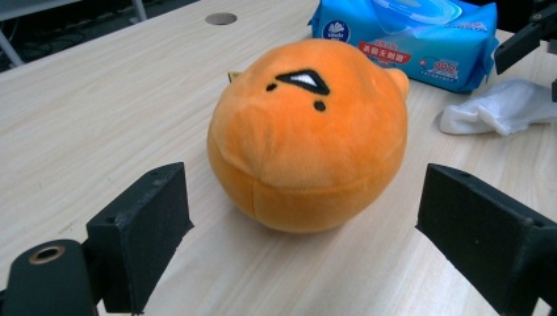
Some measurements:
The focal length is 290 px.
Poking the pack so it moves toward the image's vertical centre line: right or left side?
right
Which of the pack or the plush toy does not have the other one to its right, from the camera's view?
the pack
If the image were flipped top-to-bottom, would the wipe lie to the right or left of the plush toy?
right
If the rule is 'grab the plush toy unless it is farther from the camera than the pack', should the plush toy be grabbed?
yes
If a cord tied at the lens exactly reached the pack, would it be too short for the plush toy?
no
